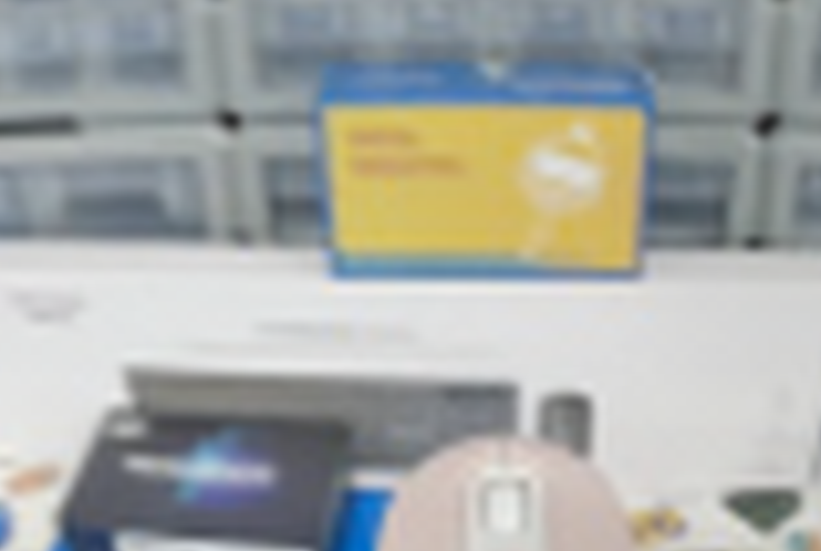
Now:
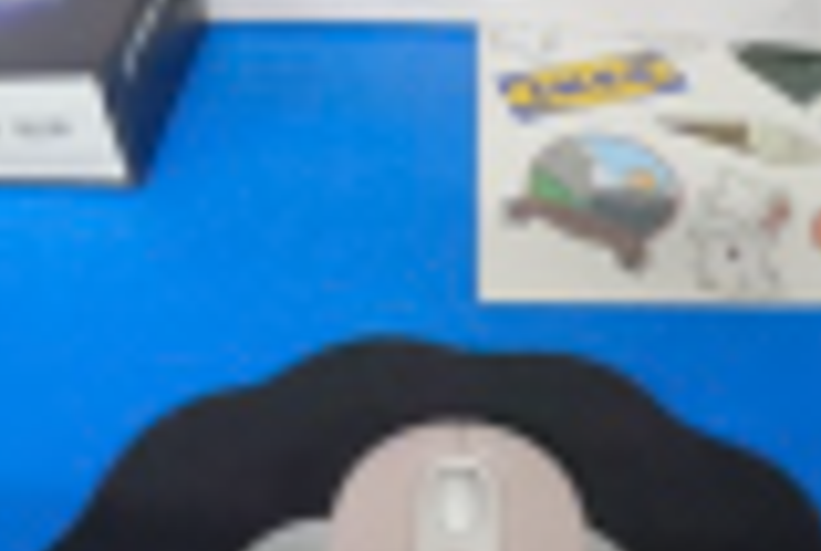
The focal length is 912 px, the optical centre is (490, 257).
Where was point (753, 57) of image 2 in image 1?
[734, 502]
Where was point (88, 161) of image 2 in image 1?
out of view
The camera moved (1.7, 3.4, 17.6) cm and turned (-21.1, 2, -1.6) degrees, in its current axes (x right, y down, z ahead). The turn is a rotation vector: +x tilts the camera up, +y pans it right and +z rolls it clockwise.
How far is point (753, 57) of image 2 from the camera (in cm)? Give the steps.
Match in image 1: (734, 502)
Lens distortion: too large to triangulate
Depth ≈ 34.8 cm
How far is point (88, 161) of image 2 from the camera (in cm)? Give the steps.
Match in image 1: out of view, so can't triangulate
Depth ≈ 28.2 cm
